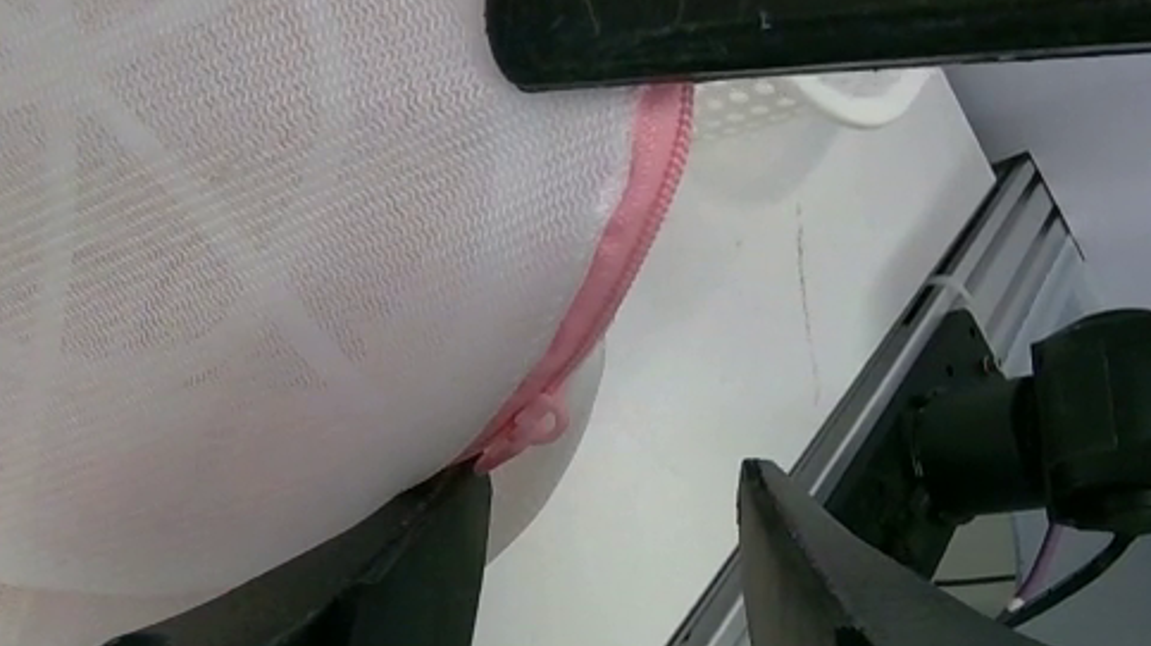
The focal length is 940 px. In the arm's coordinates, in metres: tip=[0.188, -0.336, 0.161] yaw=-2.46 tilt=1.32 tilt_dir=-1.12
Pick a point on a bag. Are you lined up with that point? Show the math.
Bag: at (246, 256)
Where the gripper would land, going straight down: (258, 564)
Gap right in the picture ≈ -0.065 m
Gap up in the picture ≈ 0.012 m
Picture right, in the arm's axes = (cos(yaw), sin(yaw)) = (cos(-2.46), sin(-2.46)) = (-0.777, -0.630)
Picture up, in the arm's axes = (-sin(yaw), cos(yaw)) = (0.630, -0.777)
Move = gap right × picture right + gap up × picture up = -0.065 × (-0.777, -0.630) + 0.012 × (0.630, -0.777) = (0.058, 0.032) m
Goal = tip + move = (0.188, -0.336) + (0.058, 0.032) = (0.246, -0.304) m
Distance to move = √(0.058² + 0.032²) = 0.066 m
Lined up (within 0.02 m)? 0.066 ≥ 0.02, so no
